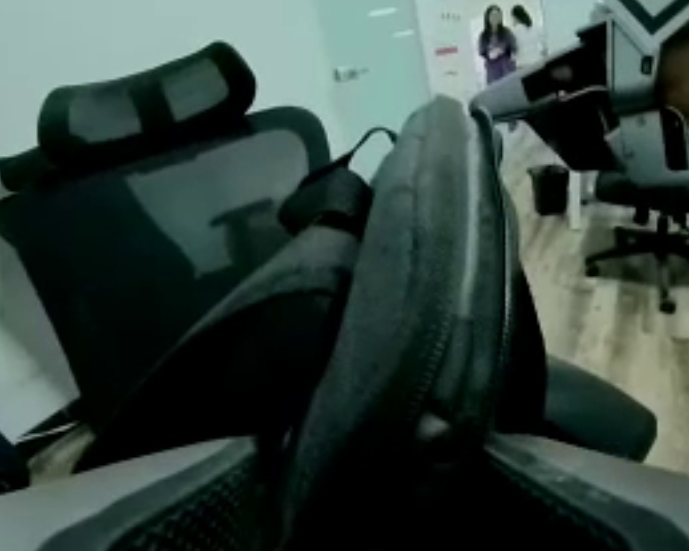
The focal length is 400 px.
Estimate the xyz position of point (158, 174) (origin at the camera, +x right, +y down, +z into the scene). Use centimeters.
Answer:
(-30.6, -16.2, 61.7)

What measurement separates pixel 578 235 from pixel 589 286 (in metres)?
0.531

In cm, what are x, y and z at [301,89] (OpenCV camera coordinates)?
(-25.2, -106.4, 215.4)

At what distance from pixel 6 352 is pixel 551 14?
10.899 feet

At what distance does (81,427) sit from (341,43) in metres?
2.476

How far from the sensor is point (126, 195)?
599 millimetres

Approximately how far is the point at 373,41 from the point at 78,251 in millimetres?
2528

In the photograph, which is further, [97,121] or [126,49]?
[126,49]

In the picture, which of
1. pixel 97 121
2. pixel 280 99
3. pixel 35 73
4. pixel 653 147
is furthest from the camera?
pixel 280 99

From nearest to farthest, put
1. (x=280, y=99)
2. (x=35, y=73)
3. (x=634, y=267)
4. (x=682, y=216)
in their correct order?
1. (x=35, y=73)
2. (x=682, y=216)
3. (x=634, y=267)
4. (x=280, y=99)

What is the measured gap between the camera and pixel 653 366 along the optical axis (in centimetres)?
112.9

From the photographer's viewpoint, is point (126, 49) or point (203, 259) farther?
point (126, 49)

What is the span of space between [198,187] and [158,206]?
71mm

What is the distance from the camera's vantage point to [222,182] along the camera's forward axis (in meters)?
0.646

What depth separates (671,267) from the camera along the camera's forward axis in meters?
1.518

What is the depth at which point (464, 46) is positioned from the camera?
10.100ft

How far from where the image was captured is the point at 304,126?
68.7cm

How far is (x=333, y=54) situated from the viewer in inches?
89.59

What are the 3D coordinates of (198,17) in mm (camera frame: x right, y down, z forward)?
(-694, -1185, 1603)

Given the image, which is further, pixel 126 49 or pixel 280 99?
pixel 280 99

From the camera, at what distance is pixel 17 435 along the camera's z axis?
1.284 m

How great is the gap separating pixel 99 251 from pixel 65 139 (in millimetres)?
191

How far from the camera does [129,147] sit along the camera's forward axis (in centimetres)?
61.3
